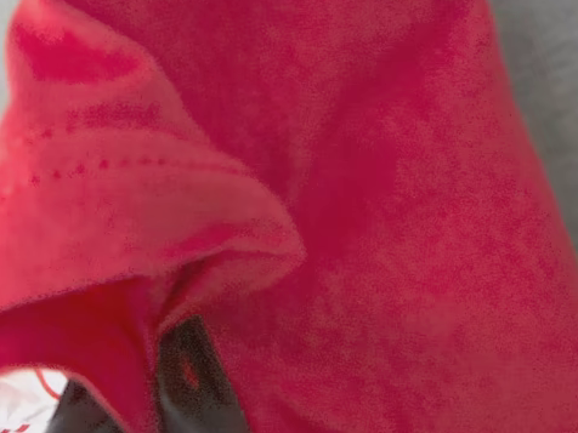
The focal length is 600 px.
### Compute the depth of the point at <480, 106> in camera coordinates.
Its depth is about 12.1 centimetres.

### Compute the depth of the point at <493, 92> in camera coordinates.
Its depth is about 12.2 centimetres.

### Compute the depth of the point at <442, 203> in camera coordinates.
Its depth is about 12.2 centimetres.

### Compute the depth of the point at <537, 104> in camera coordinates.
Its depth is about 13.1 centimetres.

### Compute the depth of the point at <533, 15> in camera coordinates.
Its depth is about 13.0 centimetres.

